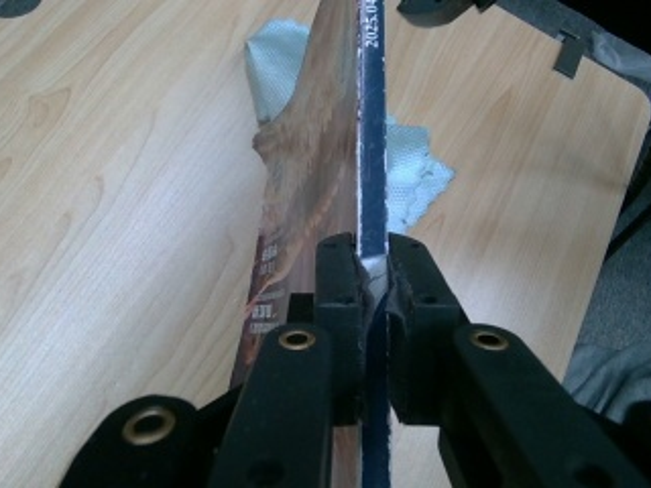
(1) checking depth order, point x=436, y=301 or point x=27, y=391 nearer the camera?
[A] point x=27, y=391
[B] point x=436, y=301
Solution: B
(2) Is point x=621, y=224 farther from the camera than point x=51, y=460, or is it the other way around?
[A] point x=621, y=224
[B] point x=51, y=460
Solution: A
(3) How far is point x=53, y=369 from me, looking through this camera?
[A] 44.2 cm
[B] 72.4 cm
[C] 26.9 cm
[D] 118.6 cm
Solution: C
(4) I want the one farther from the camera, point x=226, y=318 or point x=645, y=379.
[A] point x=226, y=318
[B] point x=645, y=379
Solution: B
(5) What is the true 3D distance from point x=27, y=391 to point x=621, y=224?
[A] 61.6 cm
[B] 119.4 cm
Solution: B
